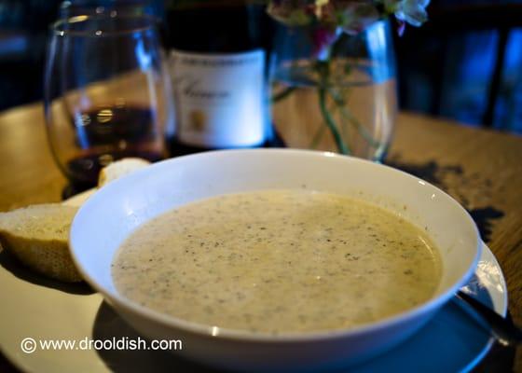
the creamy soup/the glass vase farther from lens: The glass vase
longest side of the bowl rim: 17 centimeters
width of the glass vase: 10 centimeters
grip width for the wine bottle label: 8 centimeters
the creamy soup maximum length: 17 centimeters
